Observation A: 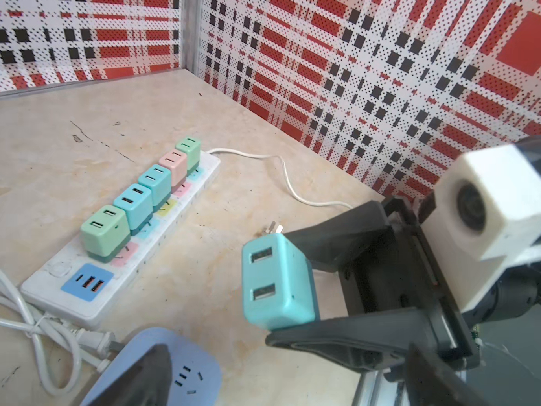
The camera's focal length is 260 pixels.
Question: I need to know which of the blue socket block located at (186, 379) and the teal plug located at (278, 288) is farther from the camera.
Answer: the blue socket block

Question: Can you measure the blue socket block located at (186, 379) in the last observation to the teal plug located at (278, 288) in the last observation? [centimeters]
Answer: Roughly 19.4 cm.

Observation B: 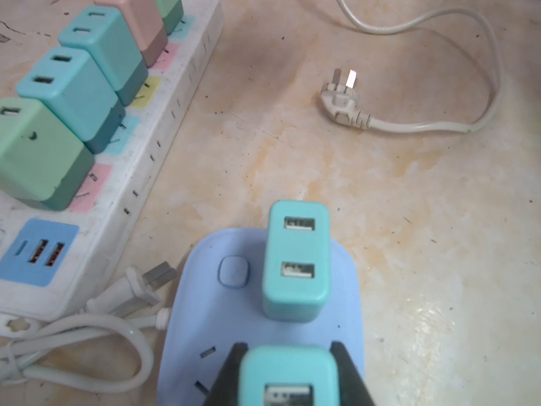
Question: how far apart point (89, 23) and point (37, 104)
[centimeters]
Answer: 6.6 cm or so.

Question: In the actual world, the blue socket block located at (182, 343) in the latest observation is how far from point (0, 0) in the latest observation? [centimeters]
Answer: Straight line: 46.0 cm.

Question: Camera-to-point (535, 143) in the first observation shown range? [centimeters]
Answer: Around 8.9 cm.

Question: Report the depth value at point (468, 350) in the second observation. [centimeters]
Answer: It's roughly 14.8 cm from the lens.

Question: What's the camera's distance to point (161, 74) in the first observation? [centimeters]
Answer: 71.7 cm from the camera.

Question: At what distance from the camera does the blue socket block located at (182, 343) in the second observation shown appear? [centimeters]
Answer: The depth is 12.0 cm.

